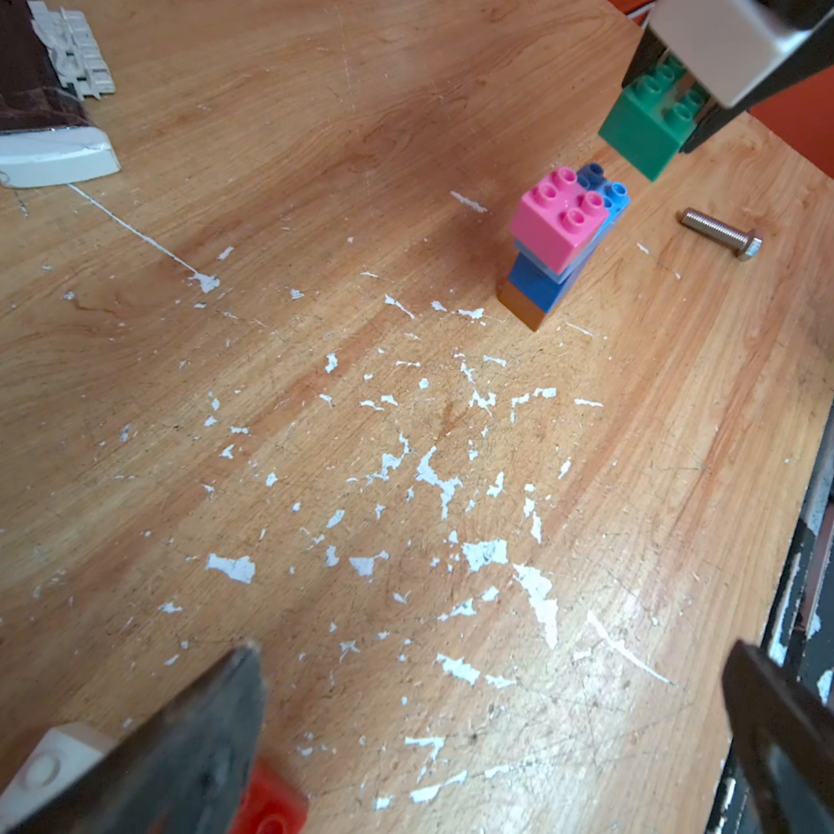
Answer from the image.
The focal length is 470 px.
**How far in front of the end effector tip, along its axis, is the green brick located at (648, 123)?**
11.8 centimetres

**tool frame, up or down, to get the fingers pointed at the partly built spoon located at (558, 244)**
up

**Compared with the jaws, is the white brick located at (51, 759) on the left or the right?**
left

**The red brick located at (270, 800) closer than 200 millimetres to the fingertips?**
yes

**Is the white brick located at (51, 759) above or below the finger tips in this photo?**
below

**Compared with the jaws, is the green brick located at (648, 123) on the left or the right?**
right

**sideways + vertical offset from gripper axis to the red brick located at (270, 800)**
7.3 centimetres to the left, then 9.2 centimetres down

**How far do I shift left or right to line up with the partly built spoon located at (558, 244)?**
3.3 centimetres to the right

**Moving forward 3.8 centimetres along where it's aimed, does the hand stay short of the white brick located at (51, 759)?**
no

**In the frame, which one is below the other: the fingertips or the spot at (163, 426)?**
the fingertips

